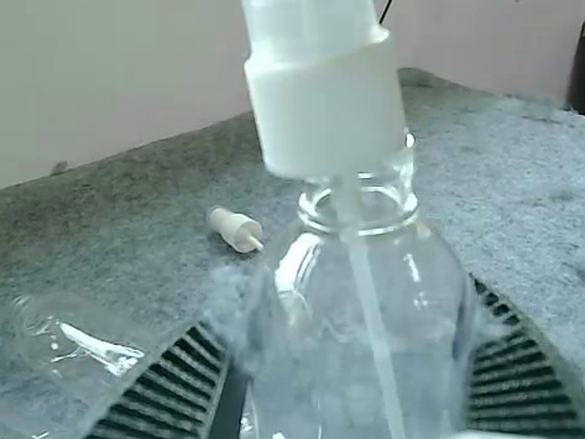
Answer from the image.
**Question:** Compute the depth of the spot at pixel (x=104, y=358) in camera coordinates. Answer in cm. Digits only.
**Answer:** 29

**Question:** What's the camera's distance to the spot at pixel (x=340, y=215)? Answer in cm. Digits only.
**Answer:** 10

**Question:** Checking: how far is the spot at pixel (x=460, y=92) from my camera right now? Answer in cm. Digits only.
**Answer:** 68

**Question:** Okay, the spot at pixel (x=88, y=264) versus the spot at pixel (x=511, y=196): which one's closer to the camera?
**Answer:** spot at pixel (x=88, y=264)

**Question:** Range to the spot at pixel (x=89, y=48)? Answer in cm. Digits only.
**Answer:** 45

**Question:** The spot at pixel (x=461, y=163) is how far from the camera? Answer in cm. Digits only.
**Answer:** 50

